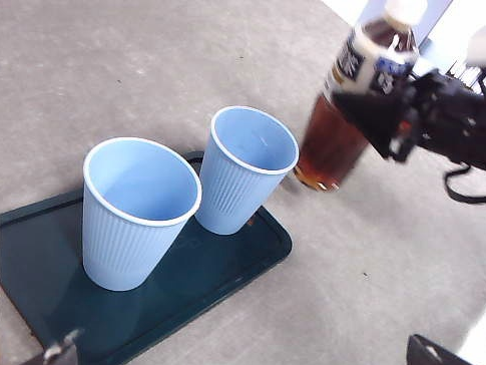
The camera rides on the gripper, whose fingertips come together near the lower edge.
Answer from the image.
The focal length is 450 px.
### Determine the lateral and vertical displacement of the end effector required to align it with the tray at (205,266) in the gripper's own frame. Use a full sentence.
Aligning the claw with the tray at (205,266) in the end effector's frame takes 3.7 cm left and 10.4 cm down.

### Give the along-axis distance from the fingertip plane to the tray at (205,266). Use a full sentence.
Only counting the approach direction, the tray is forward of the fingertip plane by 29.6 cm.

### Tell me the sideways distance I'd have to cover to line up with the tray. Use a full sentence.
With respect to the gripper tips, the lateral displacement of the tray is 3.7 cm left.

